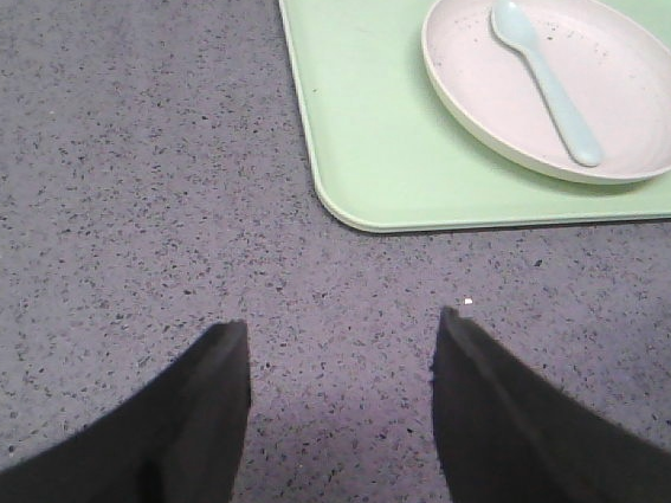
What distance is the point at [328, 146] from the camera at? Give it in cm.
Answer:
35.2 centimeters
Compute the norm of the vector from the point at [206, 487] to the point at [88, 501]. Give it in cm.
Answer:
3.1 centimeters
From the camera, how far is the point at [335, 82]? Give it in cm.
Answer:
38.5 centimeters
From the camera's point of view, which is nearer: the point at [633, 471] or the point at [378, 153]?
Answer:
The point at [633, 471]
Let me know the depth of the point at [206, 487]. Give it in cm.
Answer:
9.1 centimeters
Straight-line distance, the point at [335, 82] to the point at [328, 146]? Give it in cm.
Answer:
6.0 centimeters
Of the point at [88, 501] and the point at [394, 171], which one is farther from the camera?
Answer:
The point at [394, 171]
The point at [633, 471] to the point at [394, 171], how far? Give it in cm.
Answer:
29.2 centimeters
